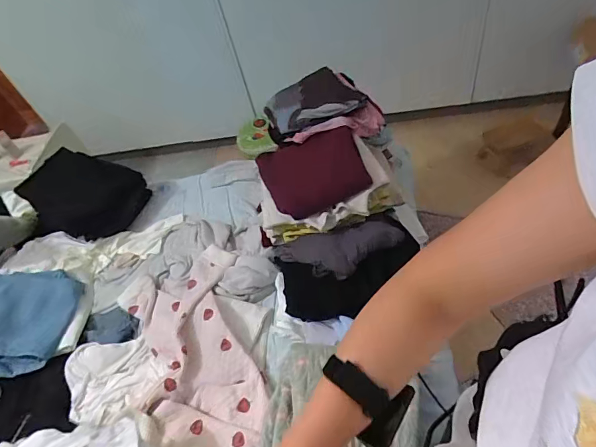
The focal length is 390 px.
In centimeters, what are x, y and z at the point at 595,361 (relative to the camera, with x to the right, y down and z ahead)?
(16.0, 7.4, 20.4)

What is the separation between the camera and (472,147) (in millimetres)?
1691

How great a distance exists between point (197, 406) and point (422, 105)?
135.6cm

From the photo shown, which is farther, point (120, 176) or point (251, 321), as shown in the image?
point (120, 176)

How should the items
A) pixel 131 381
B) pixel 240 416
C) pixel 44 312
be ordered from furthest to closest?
pixel 44 312 → pixel 131 381 → pixel 240 416

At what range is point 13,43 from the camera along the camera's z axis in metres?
1.557

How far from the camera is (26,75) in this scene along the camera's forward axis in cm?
171.6

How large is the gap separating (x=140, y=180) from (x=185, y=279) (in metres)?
0.453

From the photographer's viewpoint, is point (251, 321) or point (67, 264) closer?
point (251, 321)

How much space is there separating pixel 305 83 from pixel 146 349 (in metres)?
0.879

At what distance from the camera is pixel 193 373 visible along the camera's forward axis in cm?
98.8

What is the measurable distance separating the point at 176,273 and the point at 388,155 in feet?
2.537

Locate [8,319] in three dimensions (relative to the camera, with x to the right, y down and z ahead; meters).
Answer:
(-0.785, 0.262, 1.076)

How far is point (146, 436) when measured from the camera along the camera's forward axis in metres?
0.911

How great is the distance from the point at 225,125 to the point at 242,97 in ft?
0.980

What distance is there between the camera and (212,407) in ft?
3.131

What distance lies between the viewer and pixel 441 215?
169.9cm

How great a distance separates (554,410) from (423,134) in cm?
153.8

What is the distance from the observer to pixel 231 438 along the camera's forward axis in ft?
2.924

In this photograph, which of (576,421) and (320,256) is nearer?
(576,421)

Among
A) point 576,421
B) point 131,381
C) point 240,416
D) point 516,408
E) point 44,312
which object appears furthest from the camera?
point 44,312

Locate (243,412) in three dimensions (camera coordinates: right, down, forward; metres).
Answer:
(-0.130, 0.455, 0.934)

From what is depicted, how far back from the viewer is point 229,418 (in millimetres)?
933
